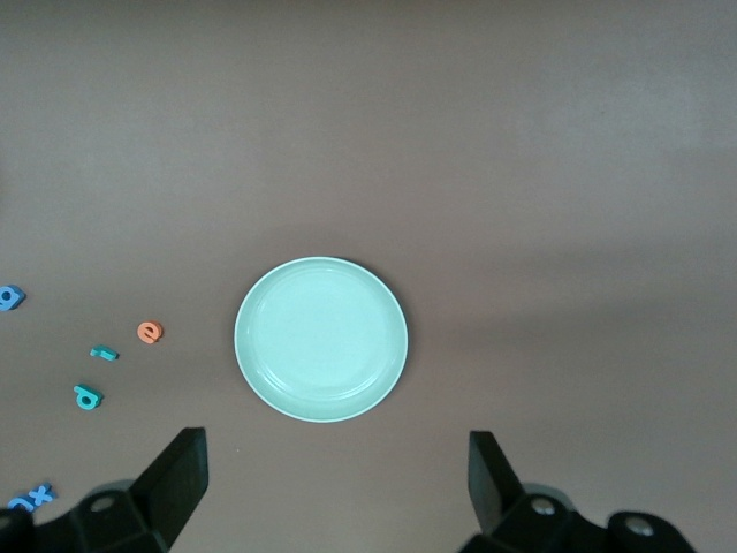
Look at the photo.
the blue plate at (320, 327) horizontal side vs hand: left
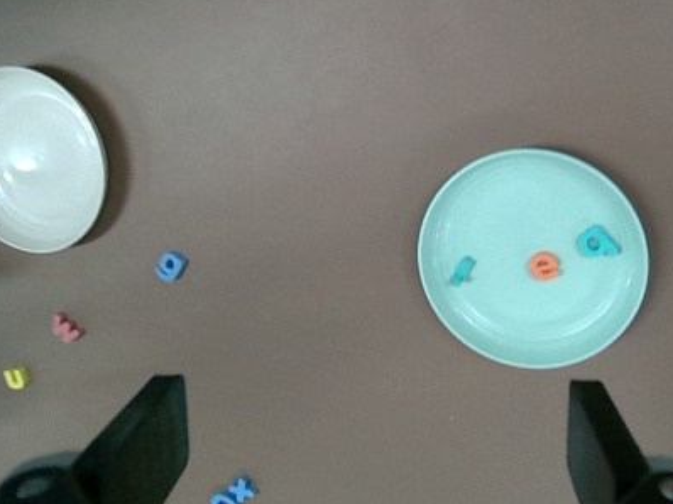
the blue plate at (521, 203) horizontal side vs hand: right
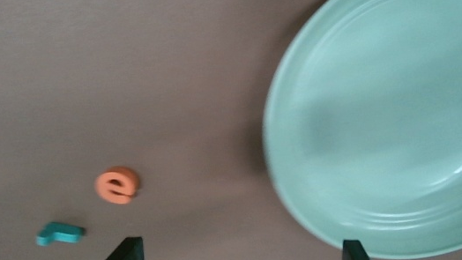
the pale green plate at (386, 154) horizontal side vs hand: right
